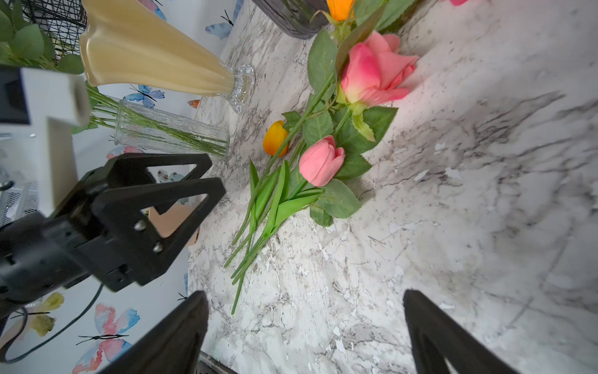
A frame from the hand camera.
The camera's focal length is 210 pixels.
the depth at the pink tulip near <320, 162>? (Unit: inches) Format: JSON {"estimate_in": 7.5}
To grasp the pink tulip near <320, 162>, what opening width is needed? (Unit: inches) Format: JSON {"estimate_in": 1.5}
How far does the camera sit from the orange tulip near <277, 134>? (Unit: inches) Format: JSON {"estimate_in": 10.8}
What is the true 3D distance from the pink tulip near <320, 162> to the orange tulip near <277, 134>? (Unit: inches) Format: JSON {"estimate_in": 4.2}
